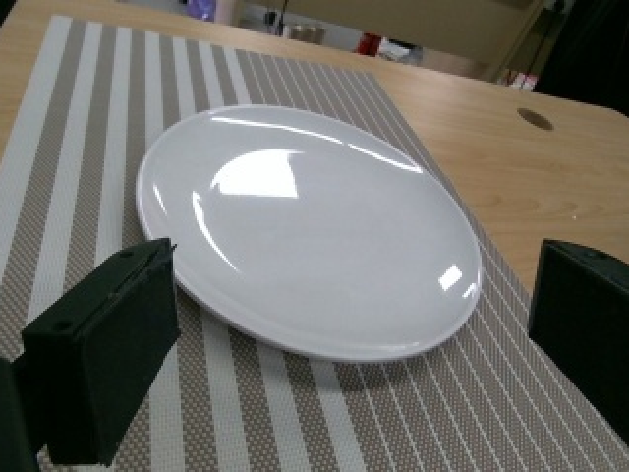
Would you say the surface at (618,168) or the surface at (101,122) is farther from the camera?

the surface at (618,168)

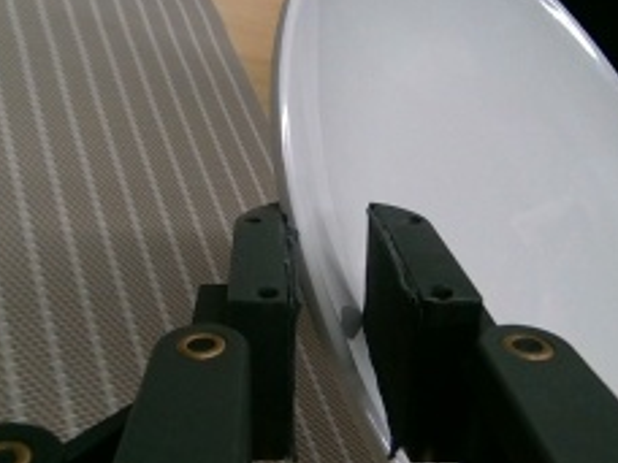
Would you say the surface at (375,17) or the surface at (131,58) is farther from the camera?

the surface at (131,58)

